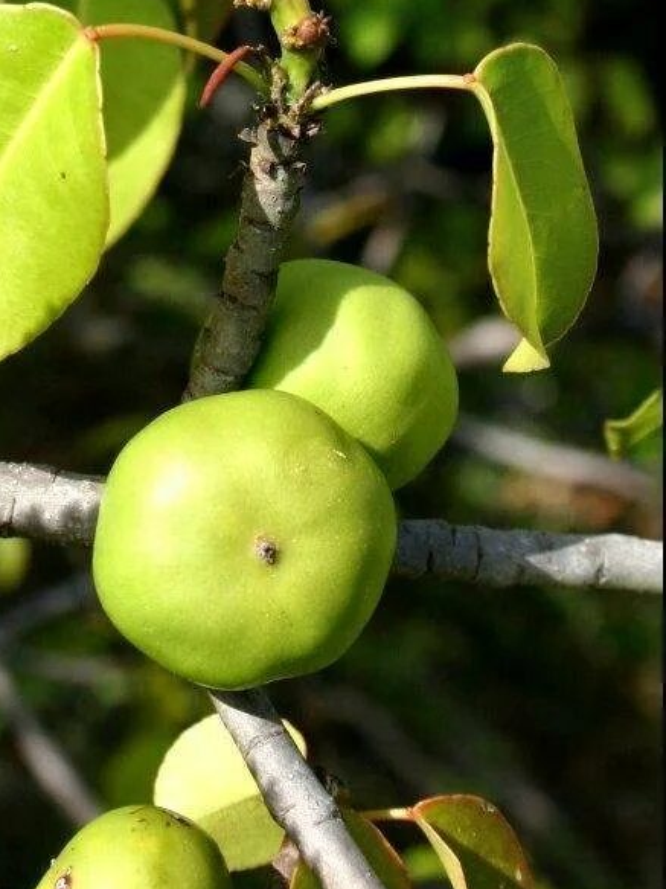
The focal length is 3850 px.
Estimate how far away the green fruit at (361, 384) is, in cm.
46.4
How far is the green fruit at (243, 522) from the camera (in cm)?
44.2
